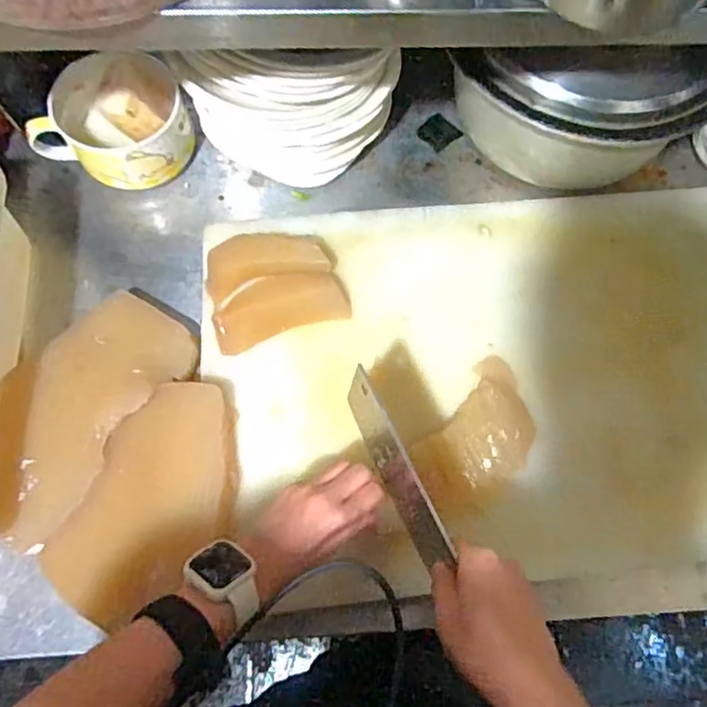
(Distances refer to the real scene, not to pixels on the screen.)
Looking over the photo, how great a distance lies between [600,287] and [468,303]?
0.150 metres

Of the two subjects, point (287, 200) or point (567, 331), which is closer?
point (567, 331)

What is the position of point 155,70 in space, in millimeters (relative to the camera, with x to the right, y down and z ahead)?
(-227, -328, 719)

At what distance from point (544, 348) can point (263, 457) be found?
30.7 cm

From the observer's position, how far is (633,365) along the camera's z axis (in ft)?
2.059

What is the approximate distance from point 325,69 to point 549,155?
0.260m

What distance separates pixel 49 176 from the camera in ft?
2.510

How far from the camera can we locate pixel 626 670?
123.5 centimetres

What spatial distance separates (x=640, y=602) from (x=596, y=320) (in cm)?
28.0

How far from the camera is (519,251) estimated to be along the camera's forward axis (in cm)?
66.5

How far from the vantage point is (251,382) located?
623 millimetres

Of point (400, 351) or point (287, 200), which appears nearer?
point (400, 351)

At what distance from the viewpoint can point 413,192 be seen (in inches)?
28.57

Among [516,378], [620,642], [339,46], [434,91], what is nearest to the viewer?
[339,46]

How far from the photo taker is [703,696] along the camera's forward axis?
3.999ft

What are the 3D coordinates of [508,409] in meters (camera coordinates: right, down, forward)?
(0.152, 0.055, 0.593)

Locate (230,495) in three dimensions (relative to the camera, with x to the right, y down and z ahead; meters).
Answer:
(-0.108, 0.126, 0.572)

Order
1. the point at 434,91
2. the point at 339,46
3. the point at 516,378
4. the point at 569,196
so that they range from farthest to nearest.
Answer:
1. the point at 434,91
2. the point at 569,196
3. the point at 516,378
4. the point at 339,46

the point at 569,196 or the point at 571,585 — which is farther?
the point at 569,196

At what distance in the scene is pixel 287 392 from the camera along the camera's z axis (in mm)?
619

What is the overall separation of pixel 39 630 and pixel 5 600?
0.042 meters

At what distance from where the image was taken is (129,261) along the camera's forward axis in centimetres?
71.9

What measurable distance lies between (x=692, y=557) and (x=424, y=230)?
42.9 centimetres
